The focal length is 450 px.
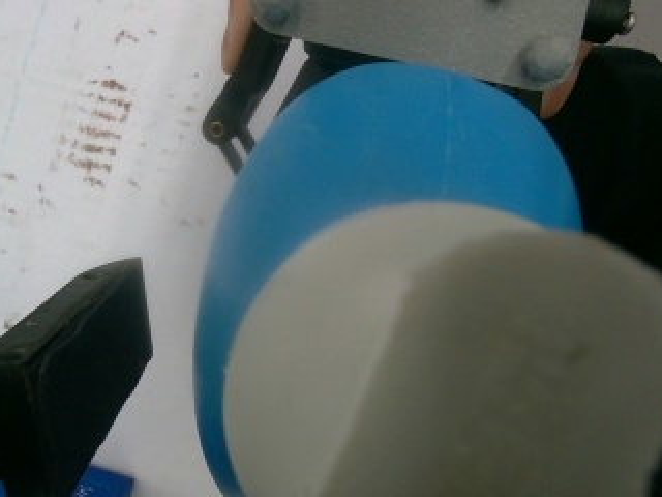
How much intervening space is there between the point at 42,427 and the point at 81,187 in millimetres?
269

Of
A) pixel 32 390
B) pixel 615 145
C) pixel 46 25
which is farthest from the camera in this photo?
pixel 615 145

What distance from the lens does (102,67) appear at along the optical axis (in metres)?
0.293

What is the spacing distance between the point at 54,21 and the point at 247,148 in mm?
240

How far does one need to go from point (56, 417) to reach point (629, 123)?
42.9 cm

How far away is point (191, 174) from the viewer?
29.9cm

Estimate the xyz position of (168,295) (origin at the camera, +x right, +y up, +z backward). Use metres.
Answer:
(-0.112, -0.032, -0.302)

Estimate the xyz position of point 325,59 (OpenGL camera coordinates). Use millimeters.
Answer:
(-2, 51, -121)

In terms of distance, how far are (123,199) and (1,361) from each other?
255 millimetres

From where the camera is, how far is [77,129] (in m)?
0.293

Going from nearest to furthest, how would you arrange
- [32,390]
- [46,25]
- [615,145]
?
[32,390] → [46,25] → [615,145]

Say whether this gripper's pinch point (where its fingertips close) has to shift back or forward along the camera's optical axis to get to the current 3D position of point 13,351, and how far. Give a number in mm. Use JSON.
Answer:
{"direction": "back", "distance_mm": 46}

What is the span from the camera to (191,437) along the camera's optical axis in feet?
1.006

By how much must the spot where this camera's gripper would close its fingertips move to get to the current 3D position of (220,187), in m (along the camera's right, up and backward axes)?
(-0.076, 0.049, -0.186)

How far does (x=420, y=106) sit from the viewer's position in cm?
7.9

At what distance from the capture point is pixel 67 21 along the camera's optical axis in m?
0.290

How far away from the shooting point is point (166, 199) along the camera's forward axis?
0.299m

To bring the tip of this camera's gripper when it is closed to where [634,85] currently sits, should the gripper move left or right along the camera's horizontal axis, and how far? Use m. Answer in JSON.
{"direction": "right", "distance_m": 0.240}

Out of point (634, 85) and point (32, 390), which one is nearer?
point (32, 390)

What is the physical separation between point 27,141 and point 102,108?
5.7cm

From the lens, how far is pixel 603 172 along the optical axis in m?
0.376

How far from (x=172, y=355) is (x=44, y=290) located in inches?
3.93

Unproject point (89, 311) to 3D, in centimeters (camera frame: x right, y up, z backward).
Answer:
(-4.6, -1.2, -8.3)

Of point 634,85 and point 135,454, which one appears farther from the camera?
point 634,85

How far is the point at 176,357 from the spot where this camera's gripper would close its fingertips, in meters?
0.229

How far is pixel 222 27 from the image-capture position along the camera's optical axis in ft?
0.969
